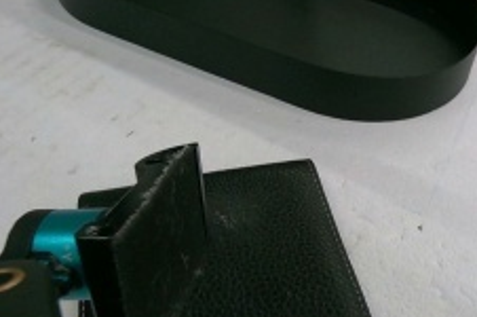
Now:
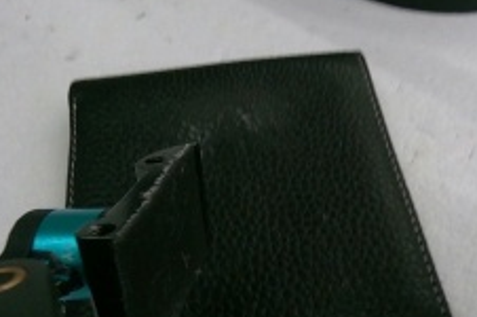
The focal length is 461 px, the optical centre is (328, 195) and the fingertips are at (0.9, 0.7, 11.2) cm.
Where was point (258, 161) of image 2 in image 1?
[235, 252]
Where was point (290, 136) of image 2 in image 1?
[258, 231]
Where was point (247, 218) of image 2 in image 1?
[228, 298]
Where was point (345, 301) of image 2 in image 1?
out of view
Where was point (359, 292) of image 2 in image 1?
out of view
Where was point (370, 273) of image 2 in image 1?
out of view
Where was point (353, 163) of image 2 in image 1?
[309, 250]
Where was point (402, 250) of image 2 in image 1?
[349, 315]
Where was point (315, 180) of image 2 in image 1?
[280, 265]
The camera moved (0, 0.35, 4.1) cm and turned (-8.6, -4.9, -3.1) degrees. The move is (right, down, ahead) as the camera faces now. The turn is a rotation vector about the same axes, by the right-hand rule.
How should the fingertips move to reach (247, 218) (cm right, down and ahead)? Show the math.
Same point in image 1: (228, 298)
Lens distortion: small
Corrected for the turn = (228, 298) rotated by (8.6, 4.9, 3.1) degrees = (267, 222)
Parallax in x = 267 - 247 = 20 px
Pixels from centre = 267 - 328 = -61 px
Depth = (focal length * move right - pixels from centre * move ahead) / parallax = (461 * 0 - (-61) * 4.1) / 20 = (0 - (-250.1)) / 20 = 250.1 / 20 = 12.5 cm
Right of the camera = (x - centre x) * depth / focal length = (247 - 328) * 12.5 / 461 = -2.2 cm
Down from the camera = (y - centre y) * depth / focal length = (218 - 195) * 12.5 / 461 = 0.6 cm
Offset = (right, down, depth) - fingertips = (-2.2, 0.6, 12.5) - (0.9, 0.7, 11.2) = (-3.1, -0.1, 1.3) cm
If I closed now, would that point be between the fingertips? maybe
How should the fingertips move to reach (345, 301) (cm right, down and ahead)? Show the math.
Same point in image 1: out of view, so can't triangulate
Estimated depth ~ 12.1 cm
Right of the camera = (x - centre x) * depth / focal length = (345 - 328) * 12.1 / 461 = 0.4 cm
Down from the camera = (y - centre y) * depth / focal length = (301 - 195) * 12.1 / 461 = 2.8 cm
Offset = (right, down, depth) - fingertips = (0.4, 2.8, 12.1) - (0.9, 0.7, 11.2) = (-0.5, 2.1, 0.9) cm
If I closed now, would that point be between the fingertips? no
